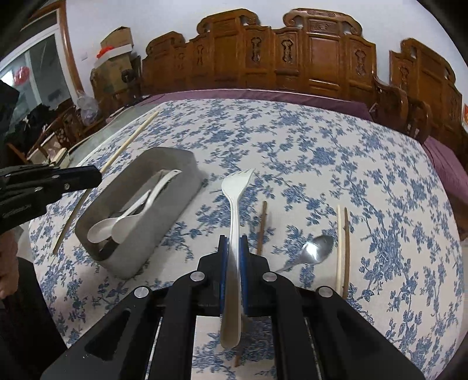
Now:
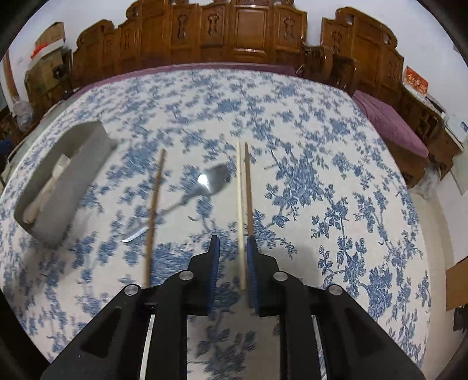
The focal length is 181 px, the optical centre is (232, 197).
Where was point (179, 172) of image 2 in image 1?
[282, 232]
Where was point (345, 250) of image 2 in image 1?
[407, 322]
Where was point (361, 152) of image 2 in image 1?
[434, 220]
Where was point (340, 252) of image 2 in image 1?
[403, 324]
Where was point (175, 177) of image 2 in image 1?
[278, 238]
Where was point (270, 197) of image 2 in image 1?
[363, 271]
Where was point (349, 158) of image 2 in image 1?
[425, 229]
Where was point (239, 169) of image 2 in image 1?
[340, 239]
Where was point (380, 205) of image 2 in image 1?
[440, 279]
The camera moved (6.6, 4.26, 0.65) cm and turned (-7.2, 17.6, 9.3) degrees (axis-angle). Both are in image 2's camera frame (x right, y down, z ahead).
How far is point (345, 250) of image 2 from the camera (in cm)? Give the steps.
Same point in image 1: (407, 322)
Lens distortion: too large to triangulate
Depth: about 16.4 cm
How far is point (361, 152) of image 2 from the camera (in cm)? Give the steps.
Same point in image 1: (434, 220)
Lens distortion: too large to triangulate
Depth: about 26.1 cm
